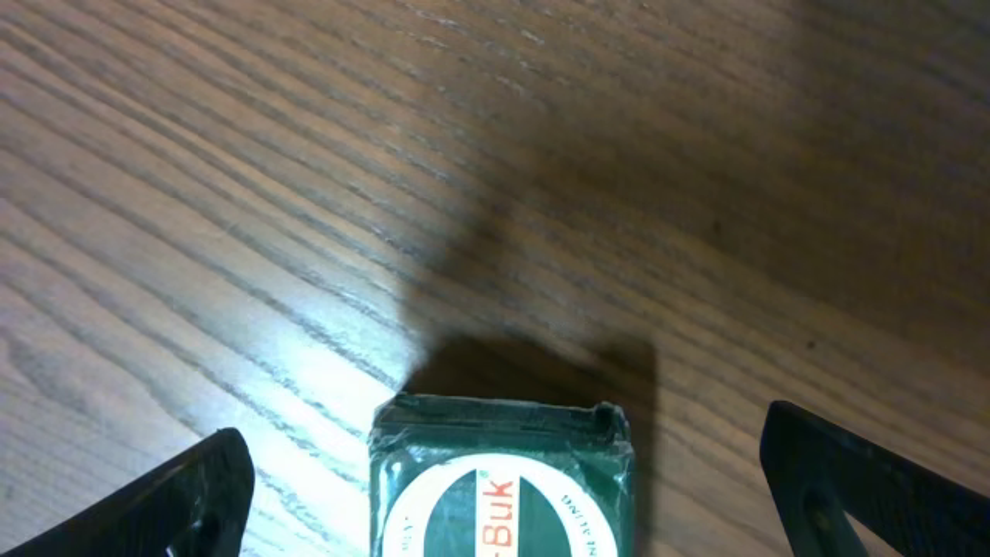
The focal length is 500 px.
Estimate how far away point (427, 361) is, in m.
0.14
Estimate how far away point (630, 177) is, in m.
0.13
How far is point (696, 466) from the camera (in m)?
0.14
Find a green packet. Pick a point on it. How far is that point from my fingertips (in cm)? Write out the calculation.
Where the fingertips would meet: at (489, 460), depth ≈ 9.5 cm
Green packet: at (503, 472), depth ≈ 11.4 cm
Forward = object depth − fingertip depth = 11.4 − 9.5 = 1.9 cm
Right of the fingertips ≈ 0.3 cm
Down from the fingertips ≈ 1.0 cm
Straight-line distance = √(forward² + right² + down²) = √(1.9² + 0.3² + 1.0²) = 2.2 cm
